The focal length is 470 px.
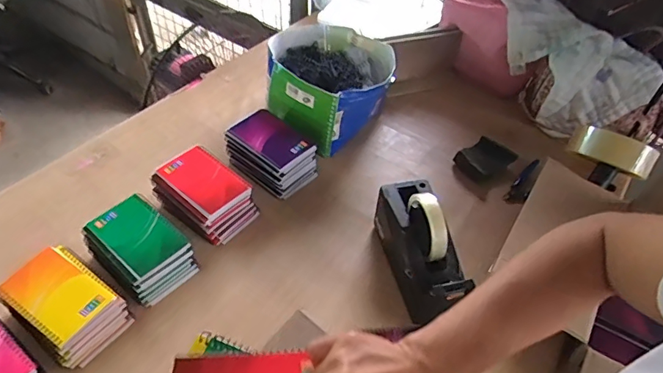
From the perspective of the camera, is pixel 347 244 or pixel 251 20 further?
pixel 251 20

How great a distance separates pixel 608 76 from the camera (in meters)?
0.938

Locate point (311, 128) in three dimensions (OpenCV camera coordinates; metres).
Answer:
(-0.037, -0.109, 0.888)

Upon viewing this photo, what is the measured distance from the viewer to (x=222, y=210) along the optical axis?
704mm

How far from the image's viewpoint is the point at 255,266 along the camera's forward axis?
710mm

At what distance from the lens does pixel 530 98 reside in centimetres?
103.4

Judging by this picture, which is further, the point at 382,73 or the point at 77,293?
the point at 382,73

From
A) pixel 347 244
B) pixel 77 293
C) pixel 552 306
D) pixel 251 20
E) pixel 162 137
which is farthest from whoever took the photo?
pixel 251 20

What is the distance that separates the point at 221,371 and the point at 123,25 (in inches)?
93.34

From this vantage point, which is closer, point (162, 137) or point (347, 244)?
point (347, 244)

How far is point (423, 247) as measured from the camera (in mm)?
661

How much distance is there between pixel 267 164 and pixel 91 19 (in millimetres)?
2273

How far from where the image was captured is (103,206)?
0.785 m

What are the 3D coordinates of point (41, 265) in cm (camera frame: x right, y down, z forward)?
(-38.2, 10.4, 62.5)

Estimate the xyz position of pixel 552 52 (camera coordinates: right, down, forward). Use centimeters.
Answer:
(45.1, -27.2, 96.7)

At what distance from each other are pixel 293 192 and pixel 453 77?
517 millimetres

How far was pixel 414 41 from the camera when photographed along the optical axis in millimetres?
1050

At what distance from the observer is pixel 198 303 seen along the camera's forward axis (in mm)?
667

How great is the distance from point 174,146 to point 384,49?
456mm

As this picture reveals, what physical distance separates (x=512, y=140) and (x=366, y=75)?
33.3 cm

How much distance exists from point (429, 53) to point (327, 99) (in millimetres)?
376

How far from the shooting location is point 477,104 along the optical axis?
41.91 inches

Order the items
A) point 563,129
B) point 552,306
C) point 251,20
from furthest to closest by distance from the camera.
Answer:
point 251,20 → point 563,129 → point 552,306
